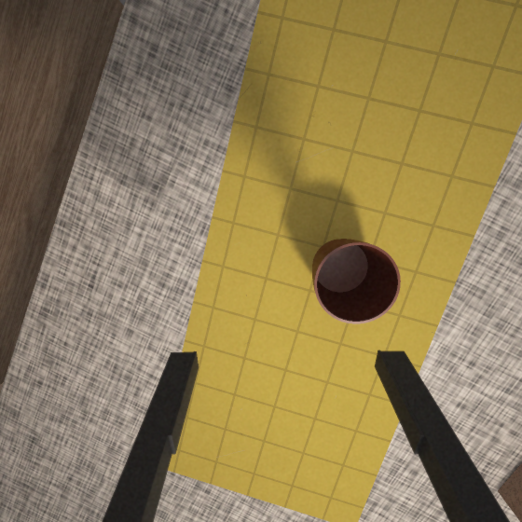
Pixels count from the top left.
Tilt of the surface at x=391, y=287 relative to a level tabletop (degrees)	89
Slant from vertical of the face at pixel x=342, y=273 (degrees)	90
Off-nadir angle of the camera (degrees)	11
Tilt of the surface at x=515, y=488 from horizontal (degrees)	90
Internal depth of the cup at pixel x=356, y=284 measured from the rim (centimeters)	5.5
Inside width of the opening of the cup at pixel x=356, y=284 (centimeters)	4.8
